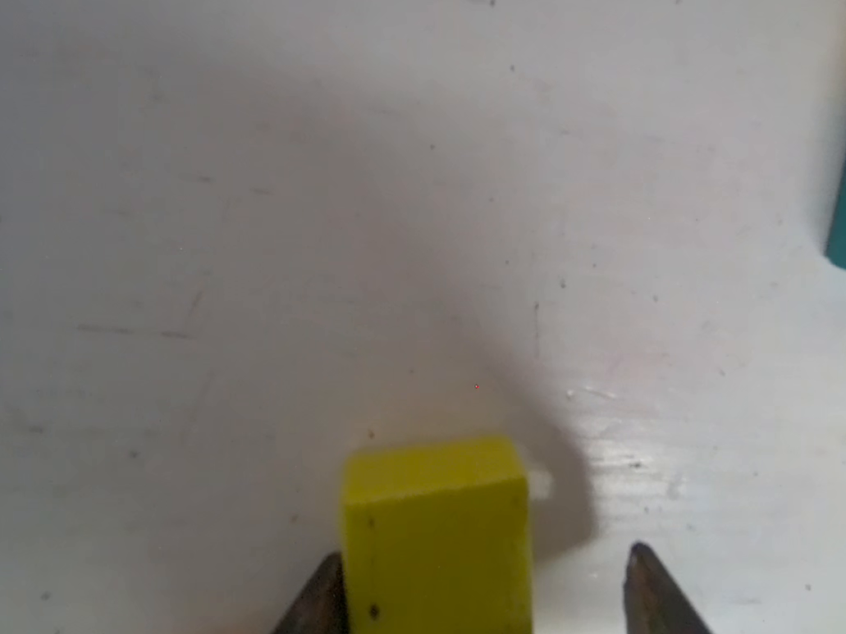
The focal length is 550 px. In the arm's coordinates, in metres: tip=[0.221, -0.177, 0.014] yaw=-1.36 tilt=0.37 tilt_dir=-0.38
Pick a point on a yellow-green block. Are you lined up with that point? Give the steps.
Yellow-green block: pixel (433, 502)
Where the gripper would land: (483, 570)
Error right in the picture ≈ -0.010 m
Error up in the picture ≈ 0.021 m
Picture right, in the arm's axes = (cos(yaw), sin(yaw)) = (cos(-1.36), sin(-1.36)) = (0.209, -0.978)
Picture up, in the arm's axes = (-sin(yaw), cos(yaw)) = (0.978, 0.209)
Move = error right * picture right + error up * picture up = -0.010 * (0.209, -0.978) + 0.021 * (0.978, 0.209) = (0.018, 0.014) m
Target = tip + move = (0.221, -0.177) + (0.018, 0.014) = (0.239, -0.163) m
Distance to move = sqrt(0.018^2 + 0.014^2) = 0.023 m
Lined up (within 0.02 m)? 0.023 >= 0.02, so no
